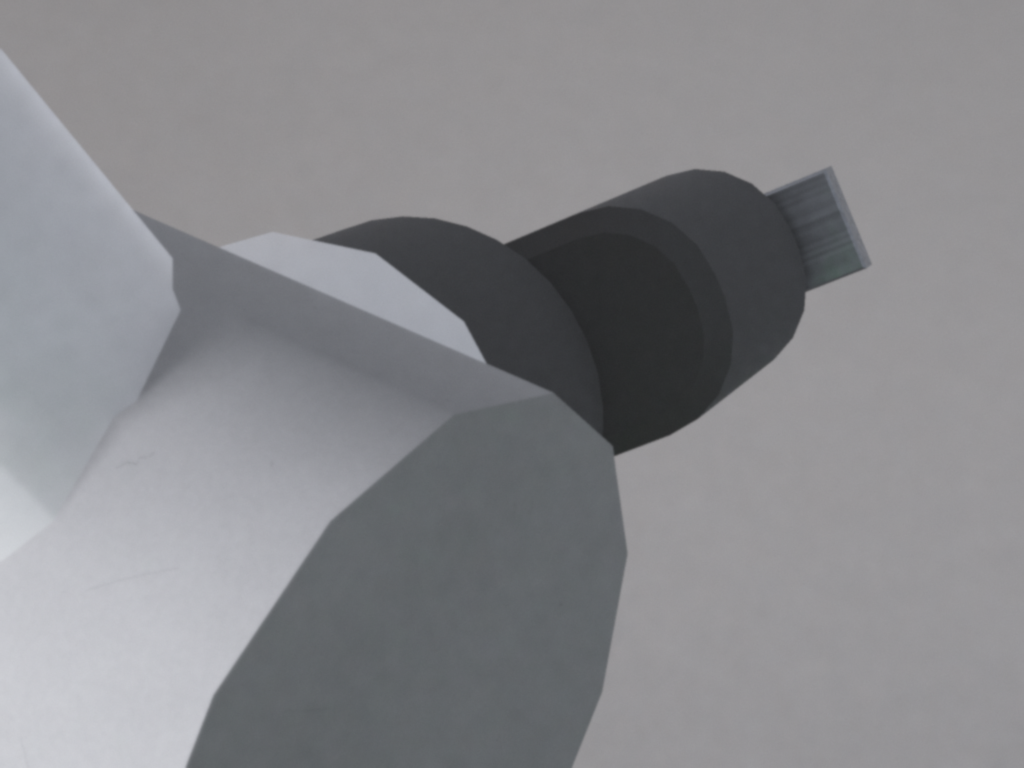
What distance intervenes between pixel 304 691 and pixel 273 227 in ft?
8.237

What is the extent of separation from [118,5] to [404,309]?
2.850 meters

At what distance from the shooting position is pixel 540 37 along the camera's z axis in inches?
121.91

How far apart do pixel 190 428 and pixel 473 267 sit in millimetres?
137

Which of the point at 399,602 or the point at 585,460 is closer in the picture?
the point at 399,602

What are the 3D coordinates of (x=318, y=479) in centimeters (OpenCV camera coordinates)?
(-2.0, 1.0, 27.1)

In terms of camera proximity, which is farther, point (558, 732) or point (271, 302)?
point (558, 732)

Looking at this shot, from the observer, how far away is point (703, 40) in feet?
10.159

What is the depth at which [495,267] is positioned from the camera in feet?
1.361

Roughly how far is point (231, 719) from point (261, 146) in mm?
2659

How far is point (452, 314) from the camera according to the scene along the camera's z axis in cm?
37.6

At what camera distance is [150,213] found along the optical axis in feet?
9.135

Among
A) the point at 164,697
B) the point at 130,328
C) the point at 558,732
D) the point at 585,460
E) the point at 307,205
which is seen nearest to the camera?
the point at 164,697

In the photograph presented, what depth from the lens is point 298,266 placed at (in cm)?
36.3

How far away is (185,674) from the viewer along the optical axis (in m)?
0.261

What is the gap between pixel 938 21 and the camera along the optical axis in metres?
3.141

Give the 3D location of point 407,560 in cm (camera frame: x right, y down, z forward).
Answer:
(-1.1, 1.9, 28.3)

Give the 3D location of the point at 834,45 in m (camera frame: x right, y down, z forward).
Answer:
(0.385, -0.404, 3.092)

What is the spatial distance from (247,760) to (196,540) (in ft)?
0.077

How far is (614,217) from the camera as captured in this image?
0.426 metres

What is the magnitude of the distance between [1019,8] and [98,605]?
9.895 ft

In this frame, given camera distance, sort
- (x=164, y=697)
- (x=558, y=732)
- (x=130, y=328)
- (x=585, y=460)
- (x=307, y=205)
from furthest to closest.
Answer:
(x=307, y=205) > (x=558, y=732) > (x=585, y=460) > (x=130, y=328) > (x=164, y=697)
